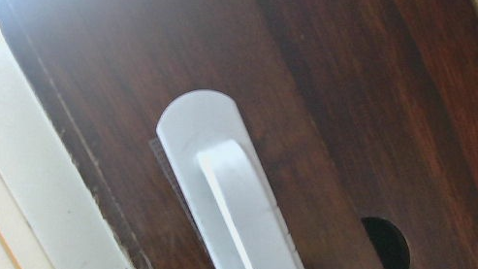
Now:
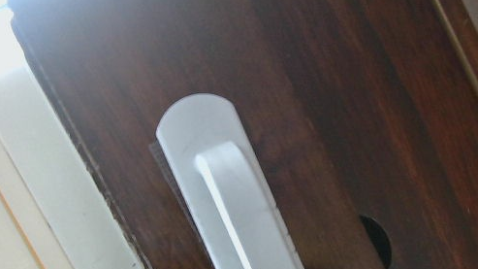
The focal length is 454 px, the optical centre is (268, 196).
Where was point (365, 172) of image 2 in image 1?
[383, 170]
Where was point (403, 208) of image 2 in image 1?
[424, 210]
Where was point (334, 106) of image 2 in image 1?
[352, 95]
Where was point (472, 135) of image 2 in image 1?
out of view
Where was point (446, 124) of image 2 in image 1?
[473, 119]
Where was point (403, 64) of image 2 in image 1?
[429, 50]
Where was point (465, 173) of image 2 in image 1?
out of view
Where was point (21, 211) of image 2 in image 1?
out of view
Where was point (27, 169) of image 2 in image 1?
[4, 161]
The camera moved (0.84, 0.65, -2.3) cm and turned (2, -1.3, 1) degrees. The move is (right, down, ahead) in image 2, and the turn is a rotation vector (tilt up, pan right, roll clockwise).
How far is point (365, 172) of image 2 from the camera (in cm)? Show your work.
Same point in image 1: (383, 170)
Lens distortion: small
Corrected for the turn = (383, 170) rotated by (-2, 1.3, -1) degrees = (394, 184)
Disparity in x = 394 - 365 = 29 px
Pixels from centre = 394 - 268 = 126 px
Depth = (focal length * move right - pixels from centre * move ahead) / disparity = (454 * 0.84 - 126 * (-2.3)) / 29 = (381.36 - (-289.8)) / 29 = 671.16 / 29 = 23.1 cm
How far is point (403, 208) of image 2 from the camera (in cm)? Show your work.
Same point in image 1: (424, 210)
Lens distortion: small
Corrected for the turn = (424, 210) rotated by (-2, 1.3, -1) degrees = (436, 223)
Disparity in x = 436 - 403 = 33 px
Pixels from centre = 436 - 268 = 168 px
Depth = (focal length * move right - pixels from centre * move ahead) / disparity = (454 * 0.84 - 168 * (-2.3)) / 33 = (381.36 - (-386.4)) / 33 = 767.76 / 33 = 23.3 cm
